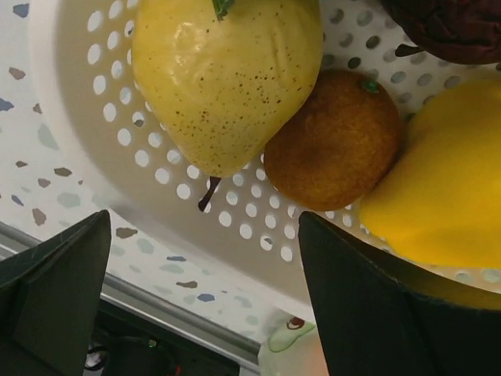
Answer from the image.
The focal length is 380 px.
### Were the yellow pear-shaped fruit at (224, 72) swapped with the small orange at (334, 140), would the yellow pear-shaped fruit at (224, 72) move toward the right side of the frame?
yes

### Starting at the yellow pear-shaped fruit at (224, 72) and applying the offset to the small orange at (334, 140) twice, on which side of the small orange at (334, 140) do you land, right or left?
right

